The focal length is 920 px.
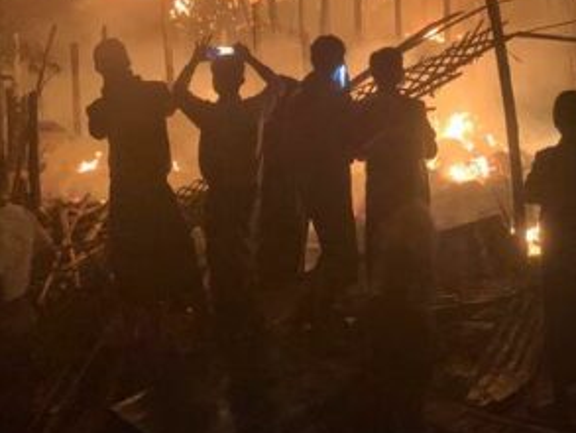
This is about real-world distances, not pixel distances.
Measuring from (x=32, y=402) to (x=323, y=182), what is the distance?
2.51 metres

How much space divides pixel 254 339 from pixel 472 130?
75.5 feet

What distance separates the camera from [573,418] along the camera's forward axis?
18.1 feet

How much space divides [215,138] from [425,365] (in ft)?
7.34

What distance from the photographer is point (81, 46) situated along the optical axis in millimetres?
39547

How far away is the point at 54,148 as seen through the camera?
1086 inches

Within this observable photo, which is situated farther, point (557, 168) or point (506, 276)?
point (506, 276)

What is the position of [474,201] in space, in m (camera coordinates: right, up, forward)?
(4.47, 0.35, 21.60)

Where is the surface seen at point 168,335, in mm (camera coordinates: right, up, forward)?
(-881, -876, 7034)

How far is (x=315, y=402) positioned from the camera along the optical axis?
5.85 meters

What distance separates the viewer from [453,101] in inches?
1316

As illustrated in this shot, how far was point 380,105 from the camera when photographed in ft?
20.9

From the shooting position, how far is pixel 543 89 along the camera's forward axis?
3678 centimetres

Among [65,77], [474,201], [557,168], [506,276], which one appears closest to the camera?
[557,168]

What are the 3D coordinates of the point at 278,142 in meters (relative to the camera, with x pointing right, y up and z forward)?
(-0.07, 0.59, 7.27)

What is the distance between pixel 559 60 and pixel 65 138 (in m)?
20.8

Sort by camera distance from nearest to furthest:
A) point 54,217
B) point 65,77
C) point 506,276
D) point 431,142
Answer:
1. point 431,142
2. point 506,276
3. point 54,217
4. point 65,77

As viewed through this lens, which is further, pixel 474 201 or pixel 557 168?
pixel 474 201

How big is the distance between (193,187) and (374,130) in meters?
5.75

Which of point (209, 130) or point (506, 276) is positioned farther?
point (506, 276)

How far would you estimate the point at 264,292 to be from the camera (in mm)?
7975

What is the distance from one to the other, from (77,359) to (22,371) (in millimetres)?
2104

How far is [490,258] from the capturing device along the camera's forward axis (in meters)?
8.92
